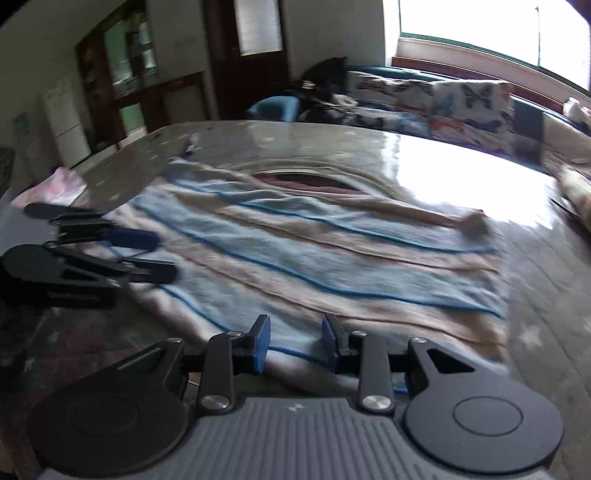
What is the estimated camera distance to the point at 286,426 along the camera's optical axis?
4.8 cm

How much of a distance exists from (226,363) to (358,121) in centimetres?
170.4

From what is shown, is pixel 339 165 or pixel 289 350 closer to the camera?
pixel 289 350

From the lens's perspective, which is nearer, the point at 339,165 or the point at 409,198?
the point at 409,198

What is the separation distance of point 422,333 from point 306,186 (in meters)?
0.238

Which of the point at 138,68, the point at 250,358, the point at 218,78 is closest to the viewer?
the point at 250,358

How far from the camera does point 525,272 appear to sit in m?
0.188

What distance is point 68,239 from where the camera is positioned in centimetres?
17.3

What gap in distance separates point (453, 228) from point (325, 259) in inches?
4.74

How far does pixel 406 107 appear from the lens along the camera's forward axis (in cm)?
145.5

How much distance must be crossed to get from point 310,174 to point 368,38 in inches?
74.70

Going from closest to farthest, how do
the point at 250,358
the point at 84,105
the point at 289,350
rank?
the point at 250,358 < the point at 289,350 < the point at 84,105

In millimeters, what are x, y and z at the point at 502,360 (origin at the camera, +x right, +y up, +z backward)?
(135, -69, -130)

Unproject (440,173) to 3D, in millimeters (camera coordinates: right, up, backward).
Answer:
(200, 113, -329)

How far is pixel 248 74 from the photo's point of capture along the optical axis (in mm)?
2250

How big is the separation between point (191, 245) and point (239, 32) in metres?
2.881

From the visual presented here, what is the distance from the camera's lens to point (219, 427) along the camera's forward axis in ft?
0.152

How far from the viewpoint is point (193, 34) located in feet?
6.298

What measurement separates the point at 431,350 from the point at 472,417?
3.7 cm

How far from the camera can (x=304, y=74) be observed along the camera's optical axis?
1.731 m

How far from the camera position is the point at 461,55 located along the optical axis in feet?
5.148

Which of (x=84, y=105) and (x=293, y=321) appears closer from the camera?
(x=293, y=321)

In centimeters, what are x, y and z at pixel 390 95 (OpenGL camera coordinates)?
(61.6, 103.1, -146.8)
